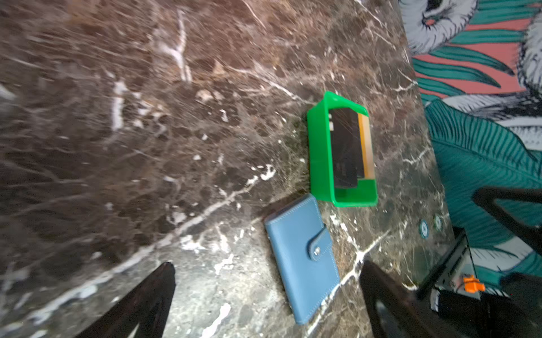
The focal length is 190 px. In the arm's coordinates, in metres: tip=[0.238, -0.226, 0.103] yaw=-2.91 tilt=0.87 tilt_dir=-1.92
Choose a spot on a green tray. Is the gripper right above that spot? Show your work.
Green tray: at (362, 196)
Where the gripper would land: (207, 245)
Offset right in the image ≈ 0.204 m
Offset up in the image ≈ 0.045 m
Image right, in the arm's axes = (cos(yaw), sin(yaw)) = (cos(-2.91), sin(-2.91)) = (-0.973, -0.230)
Image up, in the arm's axes = (-sin(yaw), cos(yaw)) = (0.230, -0.973)
Move = offset right × image right + offset up × image up = 0.204 × (-0.973, -0.230) + 0.045 × (0.230, -0.973) = (-0.188, -0.091) m
New position = tip + move = (0.238, -0.226) + (-0.188, -0.091) = (0.050, -0.317) m
Length of the move = √((-0.188)² + (-0.091)²) = 0.209 m
Lined up (within 0.02 m)? 0.209 ≥ 0.02, so no
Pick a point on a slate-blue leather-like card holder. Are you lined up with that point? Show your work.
Slate-blue leather-like card holder: at (298, 233)
Where the gripper would land: (207, 245)
Offset right in the image ≈ 0.093 m
Offset up in the image ≈ 0.006 m
Image right, in the arm's axes = (cos(yaw), sin(yaw)) = (cos(-2.91), sin(-2.91)) = (-0.973, -0.230)
Image up, in the arm's axes = (-sin(yaw), cos(yaw)) = (0.230, -0.973)
Move = offset right × image right + offset up × image up = 0.093 × (-0.973, -0.230) + 0.006 × (0.230, -0.973) = (-0.089, -0.027) m
New position = tip + move = (0.238, -0.226) + (-0.089, -0.027) = (0.149, -0.253) m
Length of the move = √((-0.089)² + (-0.027)²) = 0.093 m
Lined up (within 0.02 m)? 0.093 ≥ 0.02, so no
